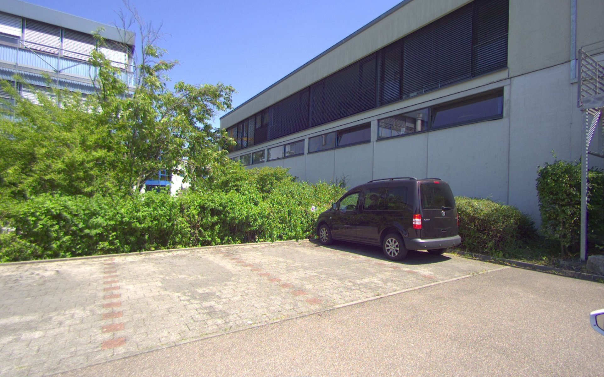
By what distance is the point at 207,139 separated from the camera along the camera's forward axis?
1160cm

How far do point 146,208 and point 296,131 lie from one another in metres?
13.5

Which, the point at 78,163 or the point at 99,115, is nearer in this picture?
the point at 78,163

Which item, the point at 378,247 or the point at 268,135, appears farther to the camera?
the point at 268,135

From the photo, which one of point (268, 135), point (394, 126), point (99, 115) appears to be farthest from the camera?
point (268, 135)

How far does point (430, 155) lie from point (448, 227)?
556cm

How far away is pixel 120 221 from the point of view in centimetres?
730

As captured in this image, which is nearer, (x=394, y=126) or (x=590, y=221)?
(x=590, y=221)

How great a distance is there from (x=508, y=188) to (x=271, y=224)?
7.32m

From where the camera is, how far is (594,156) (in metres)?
7.82

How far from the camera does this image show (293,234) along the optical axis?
32.5 ft

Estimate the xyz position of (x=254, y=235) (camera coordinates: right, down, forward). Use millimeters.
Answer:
(-1502, 1291, 9303)

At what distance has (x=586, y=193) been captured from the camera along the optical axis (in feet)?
21.9

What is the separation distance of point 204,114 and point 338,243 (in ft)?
26.4

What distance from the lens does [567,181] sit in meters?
6.50

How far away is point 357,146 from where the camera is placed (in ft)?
49.6

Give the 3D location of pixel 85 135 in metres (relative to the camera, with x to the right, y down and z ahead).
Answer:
(-5.43, -1.32, 7.69)

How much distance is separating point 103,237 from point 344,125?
1191cm

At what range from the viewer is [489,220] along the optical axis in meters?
7.56

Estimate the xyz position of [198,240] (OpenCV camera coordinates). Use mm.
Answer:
(-2987, 1361, 8771)

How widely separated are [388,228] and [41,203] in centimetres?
765

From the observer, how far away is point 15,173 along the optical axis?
22.7ft

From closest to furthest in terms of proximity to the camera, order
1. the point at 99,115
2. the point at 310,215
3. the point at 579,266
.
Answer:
1. the point at 579,266
2. the point at 99,115
3. the point at 310,215
